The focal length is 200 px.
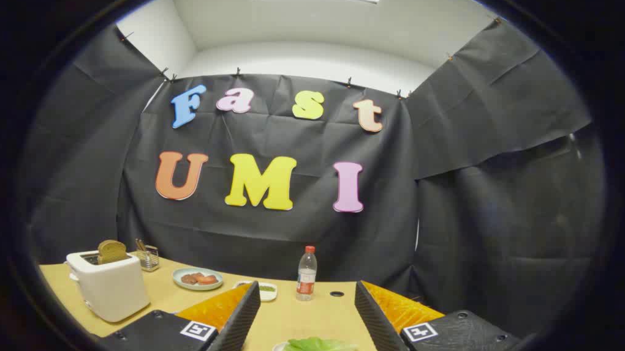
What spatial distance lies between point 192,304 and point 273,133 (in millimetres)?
1020

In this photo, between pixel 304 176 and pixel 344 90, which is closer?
pixel 304 176

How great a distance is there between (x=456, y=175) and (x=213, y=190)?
1233 mm

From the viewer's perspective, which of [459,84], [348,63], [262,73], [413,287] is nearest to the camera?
[459,84]

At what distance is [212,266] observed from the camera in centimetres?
81.3

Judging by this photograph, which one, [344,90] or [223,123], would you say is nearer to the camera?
[223,123]

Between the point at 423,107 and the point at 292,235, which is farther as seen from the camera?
the point at 423,107

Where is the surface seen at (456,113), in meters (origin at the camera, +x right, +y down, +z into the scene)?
(0.741, -0.401, 0.771)

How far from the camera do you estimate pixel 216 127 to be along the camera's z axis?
1055mm

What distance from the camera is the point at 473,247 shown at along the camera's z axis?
1.824 ft

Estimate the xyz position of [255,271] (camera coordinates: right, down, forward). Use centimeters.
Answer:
(-29.4, 54.5, 85.2)

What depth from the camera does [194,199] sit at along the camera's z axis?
2.987 feet

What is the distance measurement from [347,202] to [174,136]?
114.4 cm

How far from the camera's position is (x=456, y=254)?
646 mm

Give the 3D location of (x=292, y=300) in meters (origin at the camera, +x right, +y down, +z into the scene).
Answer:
(-0.070, 0.472, 0.525)

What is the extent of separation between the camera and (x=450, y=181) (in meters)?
0.807

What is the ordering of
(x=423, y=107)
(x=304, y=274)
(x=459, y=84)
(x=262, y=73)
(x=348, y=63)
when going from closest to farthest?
1. (x=304, y=274)
2. (x=459, y=84)
3. (x=423, y=107)
4. (x=262, y=73)
5. (x=348, y=63)

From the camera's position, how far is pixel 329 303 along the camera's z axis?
1.668ft

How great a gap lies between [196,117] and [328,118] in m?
0.838

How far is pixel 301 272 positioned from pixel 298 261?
0.373 meters

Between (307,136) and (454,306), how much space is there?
4.226 feet

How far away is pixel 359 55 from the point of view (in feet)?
4.629

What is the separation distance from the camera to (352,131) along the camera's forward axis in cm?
115.7
